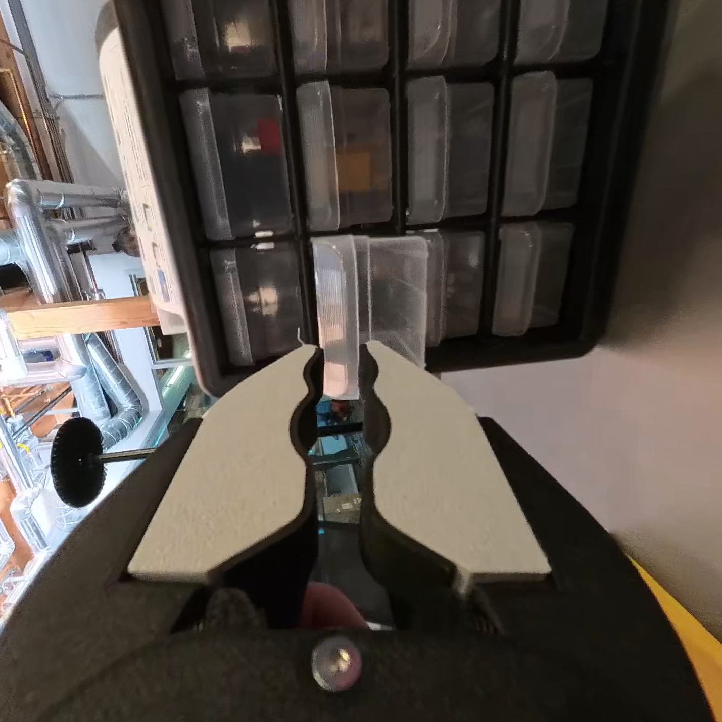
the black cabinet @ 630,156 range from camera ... 19cm
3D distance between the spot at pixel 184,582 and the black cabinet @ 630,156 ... 23cm
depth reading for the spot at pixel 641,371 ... 21cm
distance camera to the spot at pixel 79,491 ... 169cm
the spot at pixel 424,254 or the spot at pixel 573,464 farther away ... the spot at pixel 573,464
